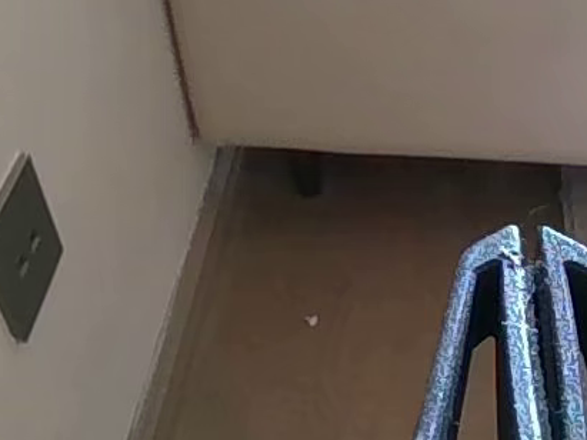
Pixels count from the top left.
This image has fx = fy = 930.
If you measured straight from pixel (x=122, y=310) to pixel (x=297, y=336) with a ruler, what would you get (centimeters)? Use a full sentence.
The distance separating pixel (x=122, y=310) and pixel (x=297, y=336) is roughly 24.3 cm.
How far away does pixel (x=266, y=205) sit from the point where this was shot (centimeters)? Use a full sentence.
The range from the camera to pixel (x=266, y=205) is 113.1 cm.
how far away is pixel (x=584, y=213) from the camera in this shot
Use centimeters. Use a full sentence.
The distance from the camera to pixel (x=584, y=213) is 108.0 cm.
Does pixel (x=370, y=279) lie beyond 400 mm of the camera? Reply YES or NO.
YES
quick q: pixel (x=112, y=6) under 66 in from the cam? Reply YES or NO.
YES
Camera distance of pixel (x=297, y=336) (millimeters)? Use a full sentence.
The camera sees pixel (x=297, y=336) at a depth of 984 mm.
